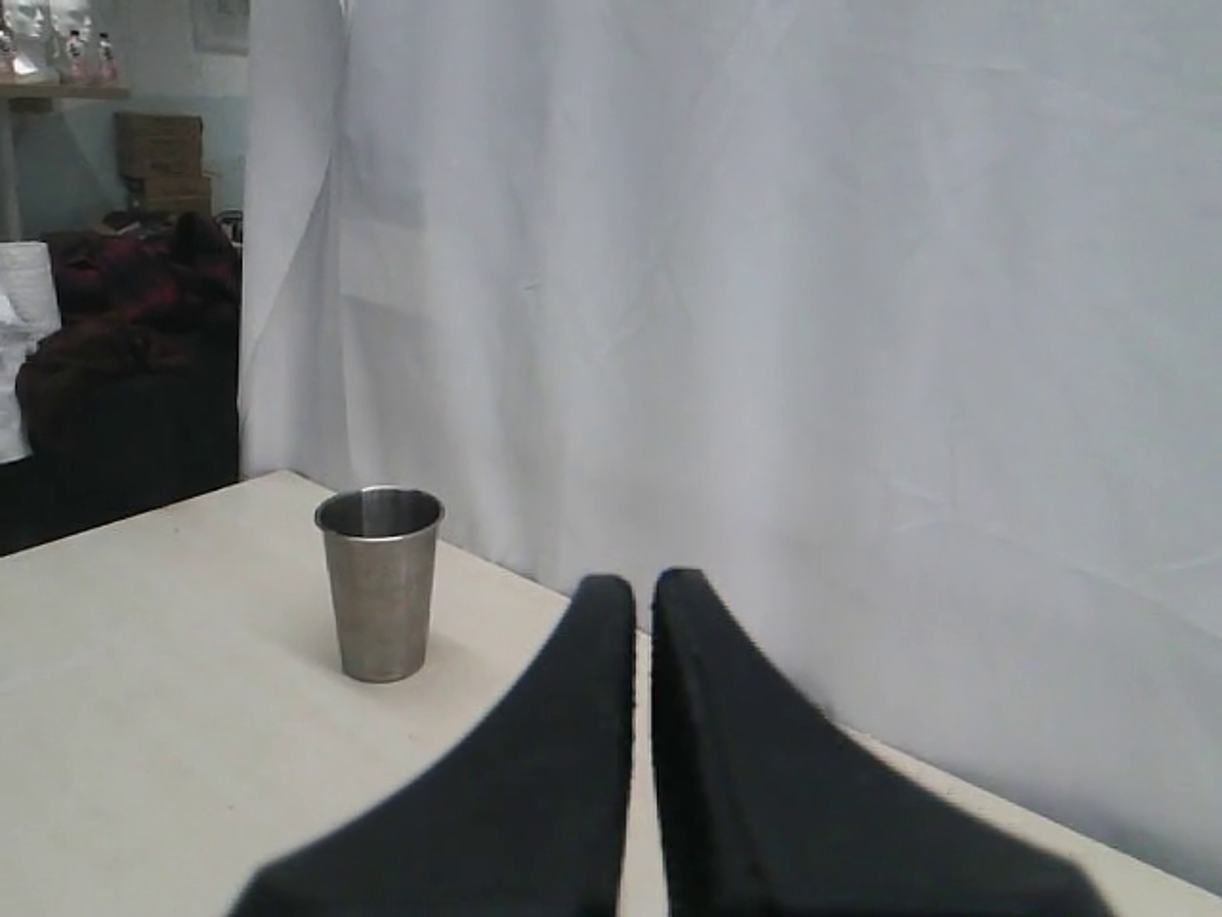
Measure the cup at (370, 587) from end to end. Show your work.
Actual span ≈ 13.9 cm
Edge pixels: (359, 678), (383, 487)
Span in the image = √((383 - 359)² + (678 - 487)²) = 193 px
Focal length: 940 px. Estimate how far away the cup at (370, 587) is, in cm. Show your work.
Depth = focal length × actual span / span in the image = 940 × 13.9 / 193 = 67.7 cm
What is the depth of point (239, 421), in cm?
99.7
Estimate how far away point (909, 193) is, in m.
0.577
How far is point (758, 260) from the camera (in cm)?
64.4
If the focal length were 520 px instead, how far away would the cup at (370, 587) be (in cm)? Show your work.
Depth = focal length × actual span / span in the image = 520 × 13.9 / 193 = 37.5 cm
